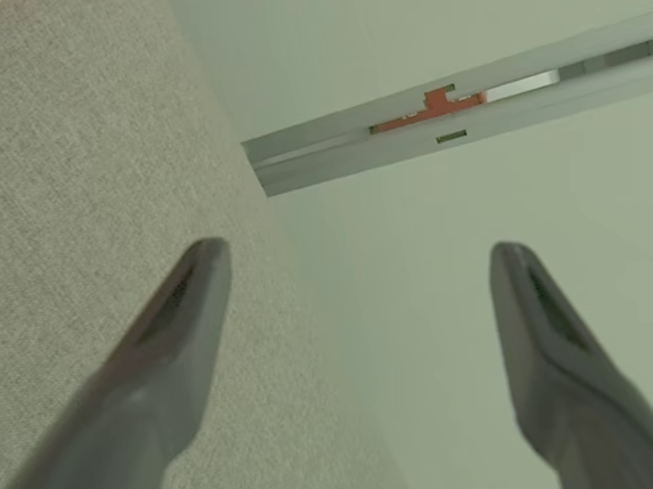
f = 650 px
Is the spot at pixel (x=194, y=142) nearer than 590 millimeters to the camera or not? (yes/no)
yes
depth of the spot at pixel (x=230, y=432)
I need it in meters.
0.32 meters
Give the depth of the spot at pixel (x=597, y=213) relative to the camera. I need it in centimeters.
78 centimeters
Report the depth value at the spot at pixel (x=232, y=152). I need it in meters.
0.43 meters
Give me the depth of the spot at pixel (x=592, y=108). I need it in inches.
28 inches
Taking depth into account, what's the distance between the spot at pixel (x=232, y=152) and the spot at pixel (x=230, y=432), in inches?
7 inches
